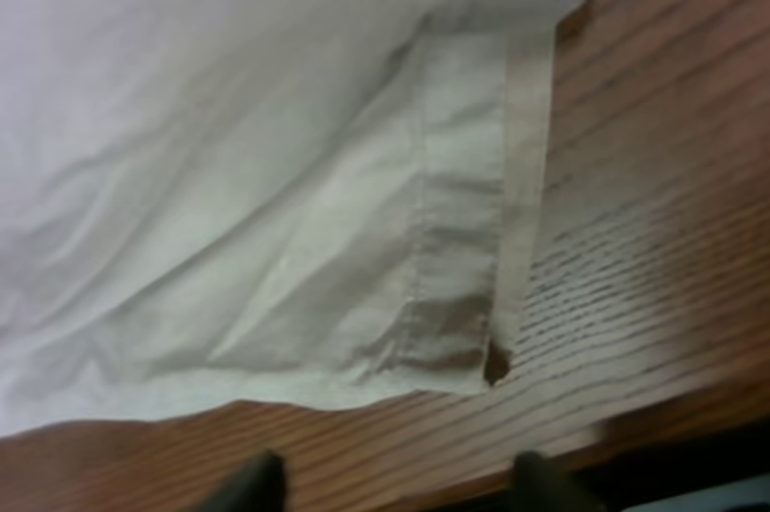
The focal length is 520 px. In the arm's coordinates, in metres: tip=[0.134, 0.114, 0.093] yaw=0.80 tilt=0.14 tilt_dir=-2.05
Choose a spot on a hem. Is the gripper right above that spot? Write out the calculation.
Hem: pixel (449, 289)
Going straight down, the gripper lands at: (434, 271)
Error right in the picture ≈ 0.006 m
Error up in the picture ≈ -0.004 m
Picture right, in the arm's axes = (cos(yaw), sin(yaw)) = (cos(0.80), sin(0.80)) = (0.697, 0.717)
Picture up, in the arm's axes = (-sin(yaw), cos(yaw)) = (-0.717, 0.697)
Move = error right × picture right + error up × picture up = 0.006 × (0.697, 0.717) + (-0.004) × (-0.717, 0.697) = (0.007, 0.002) m
Goal = tip + move = (0.134, 0.114) + (0.007, 0.002) = (0.141, 0.116) m
Distance to move = √(0.007² + 0.002²) = 0.007 m
Lined up (within 0.02 m)? 0.007 < 0.02, so yes
